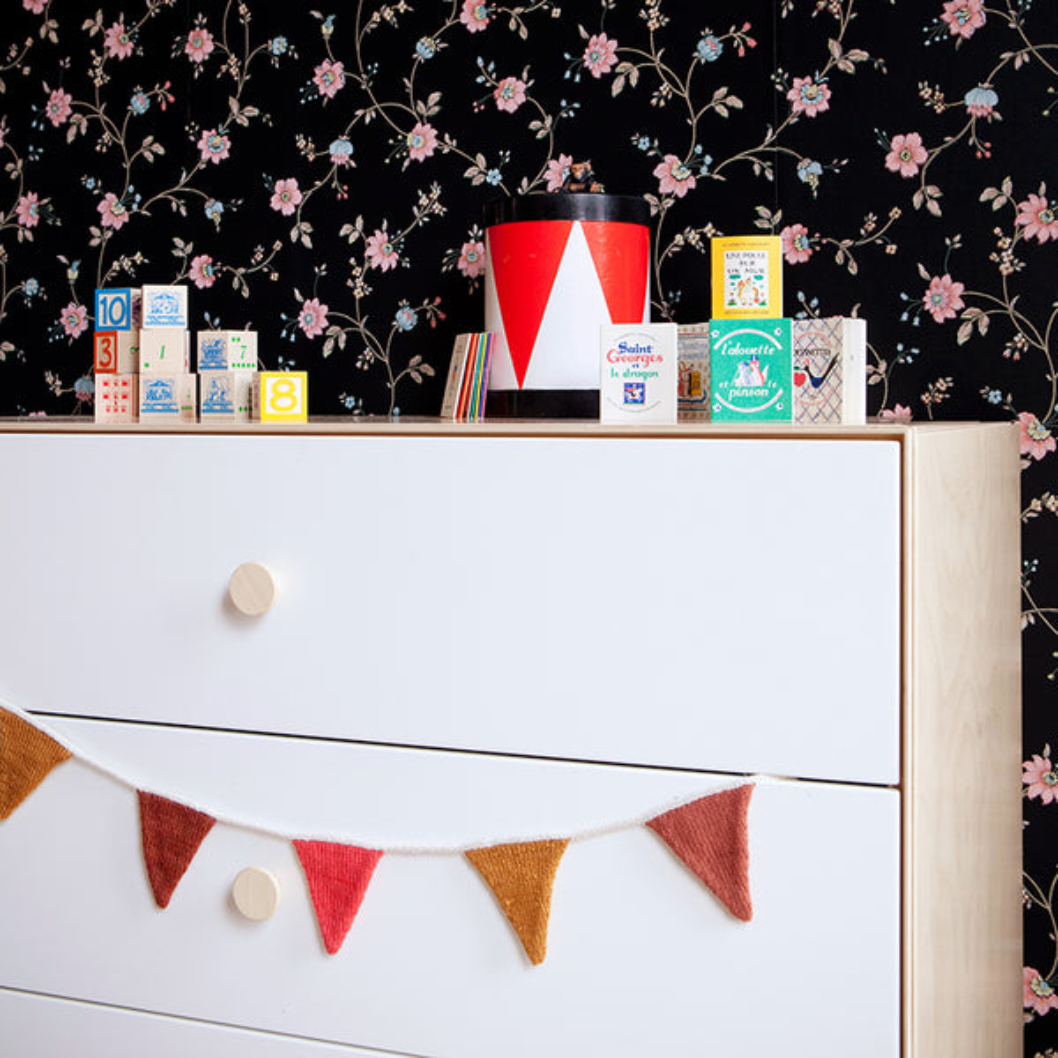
Question: The yellow book cover at pixel 746,277 width in centimetres? Format: JSON
Answer: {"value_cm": 6}

Question: I'd like the real length of the row of books at pixel 737,372, please. Answer in centimetres. Format: JSON
Answer: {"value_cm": 23}

Question: Quick check: width of the book at pixel 831,371 in centimetres? Format: JSON
Answer: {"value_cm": 6}

Question: I need the width of the book with illustrated cover at pixel 750,371. Answer in centimetres. Format: JSON
Answer: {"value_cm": 7}

Question: real length of the book at pixel 831,371 in centimetres? Format: JSON
Answer: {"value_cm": 9}

Question: Straight-line distance, the book with illustrated cover at pixel 750,371 to the yellow book cover at pixel 746,277 in centimetres? Format: JSON
Answer: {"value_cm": 10}

Question: How far is the yellow book cover at pixel 746,277 from where the picture was taken in centimetres? Format: JSON
Answer: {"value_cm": 168}

